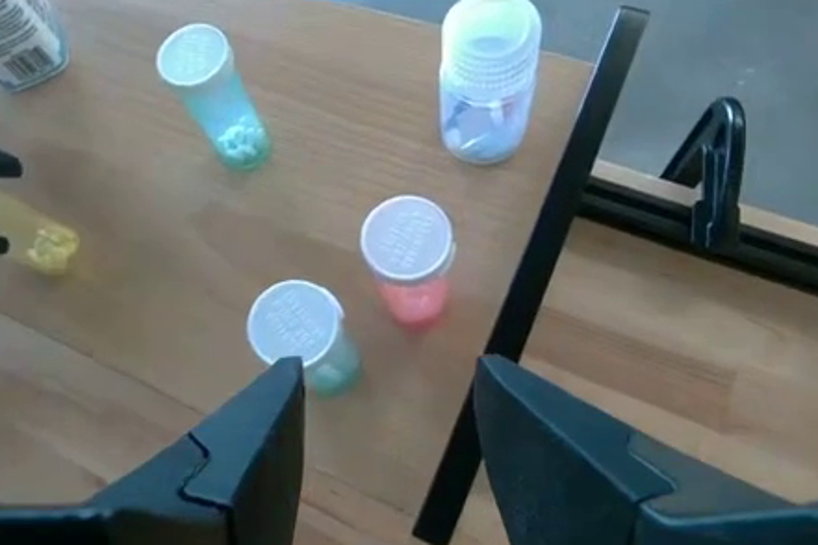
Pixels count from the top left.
What lateral correction lines the TCP up with the pink bottle @ column 409, row 260?
Something like 9 millimetres to the right.
Is the fingertip distance to the dark shelf leg @ column 516, row 295 shorter than 200 millimetres? (Y/N)
Y
If we only count the gripper's forward direction, how far is the pink bottle @ column 409, row 260 from the fingertips?
About 68 millimetres.
